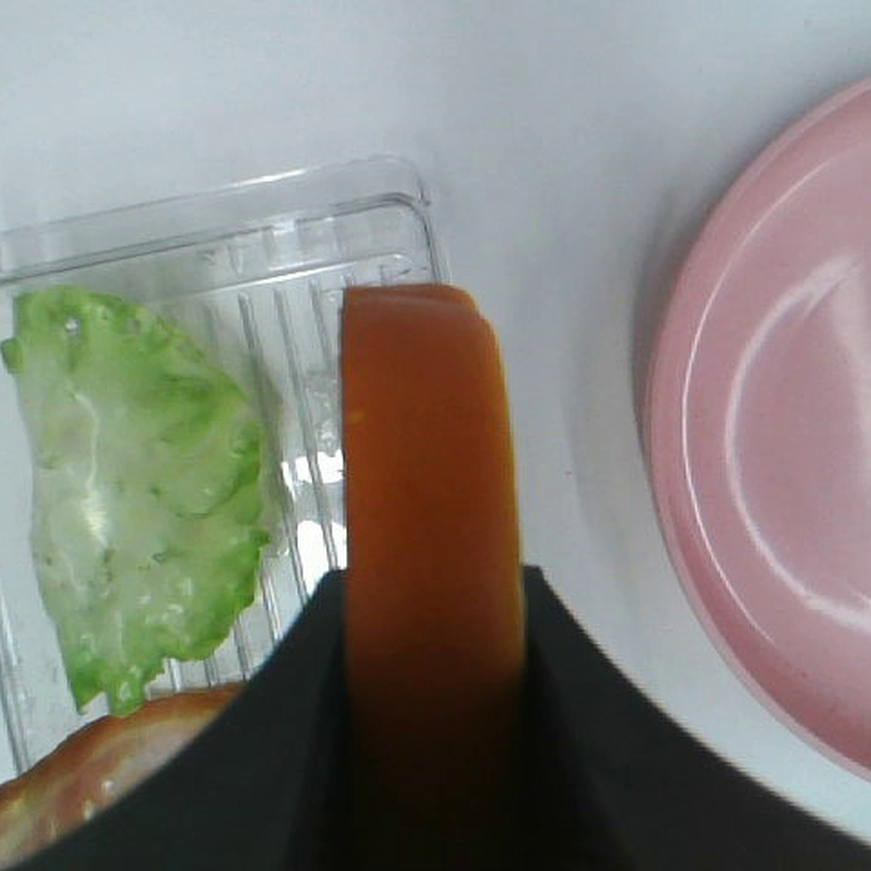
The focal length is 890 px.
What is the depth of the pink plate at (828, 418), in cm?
24.1
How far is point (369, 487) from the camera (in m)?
0.091
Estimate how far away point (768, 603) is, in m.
0.266
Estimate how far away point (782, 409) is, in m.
0.266
